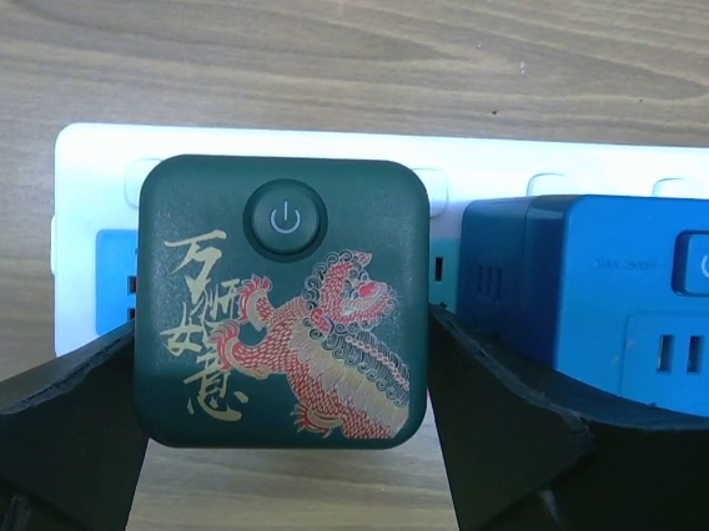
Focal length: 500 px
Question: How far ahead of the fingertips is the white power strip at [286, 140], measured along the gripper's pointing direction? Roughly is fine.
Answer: The approach depth from the fingertips to the white power strip at [286, 140] is about 6 centimetres.

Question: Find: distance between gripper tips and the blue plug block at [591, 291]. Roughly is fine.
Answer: The blue plug block at [591, 291] lies roughly 8 centimetres from the fingertips.

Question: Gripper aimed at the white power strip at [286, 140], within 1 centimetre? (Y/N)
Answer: N

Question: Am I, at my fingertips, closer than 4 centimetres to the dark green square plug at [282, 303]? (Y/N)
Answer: N

